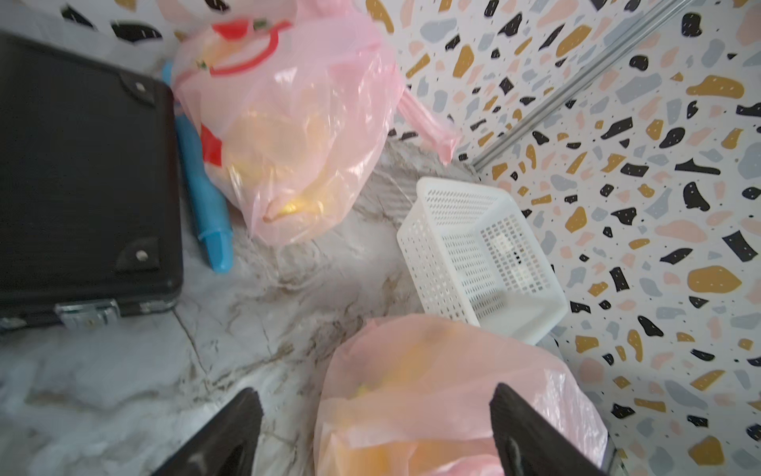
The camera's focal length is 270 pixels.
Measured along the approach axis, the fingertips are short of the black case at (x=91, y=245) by 9.8 centimetres.
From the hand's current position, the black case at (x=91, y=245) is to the left.
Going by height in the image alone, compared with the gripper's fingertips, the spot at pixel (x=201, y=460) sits lower.
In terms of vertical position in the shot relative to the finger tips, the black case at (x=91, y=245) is further up.
